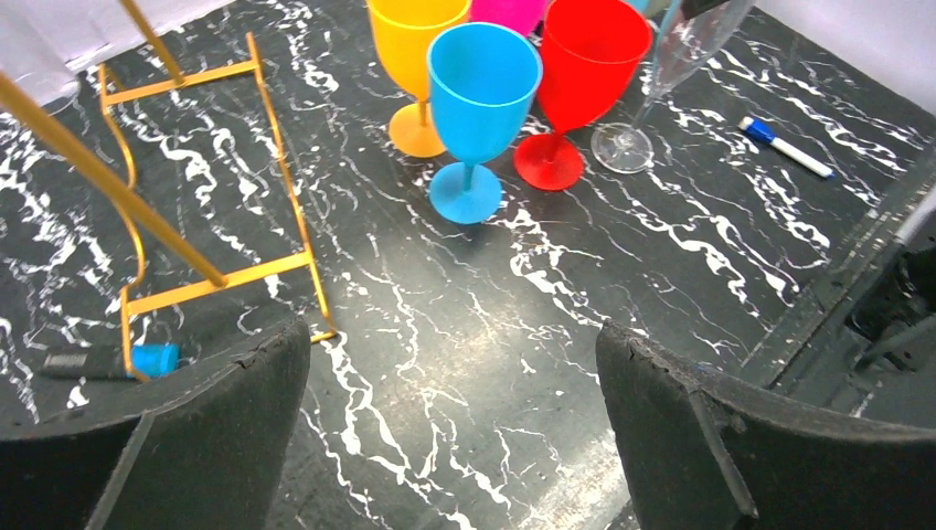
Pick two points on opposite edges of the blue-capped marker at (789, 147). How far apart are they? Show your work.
Physical size ≈ 11.4 cm
Endpoints: (741, 120), (834, 173)
Size in the image = √((834 - 741)² + (173 - 120)²) = 107 px
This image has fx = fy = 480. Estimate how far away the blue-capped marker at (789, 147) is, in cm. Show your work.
Depth = focal length · physical size / size in the image = 480 · 11.4 / 107 = 51.1 cm
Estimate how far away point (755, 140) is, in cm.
54.4
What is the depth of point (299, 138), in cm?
50.8
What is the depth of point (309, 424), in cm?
38.9
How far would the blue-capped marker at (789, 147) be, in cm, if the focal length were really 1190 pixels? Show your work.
Depth = focal length · physical size / size in the image = 1190 · 11.4 / 107 = 126.8 cm
